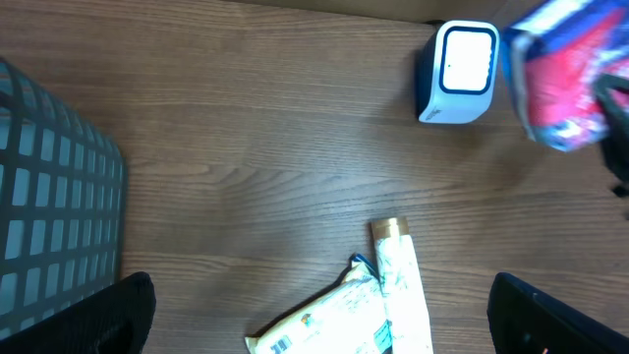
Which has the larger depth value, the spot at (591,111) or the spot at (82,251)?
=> The spot at (82,251)
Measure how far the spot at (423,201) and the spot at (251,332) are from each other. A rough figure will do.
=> 303 millimeters
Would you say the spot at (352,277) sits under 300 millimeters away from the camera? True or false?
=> False
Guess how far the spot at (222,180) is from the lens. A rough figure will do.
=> 447 millimeters
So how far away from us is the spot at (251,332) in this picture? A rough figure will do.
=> 425 millimeters
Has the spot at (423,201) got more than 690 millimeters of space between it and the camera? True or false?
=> False
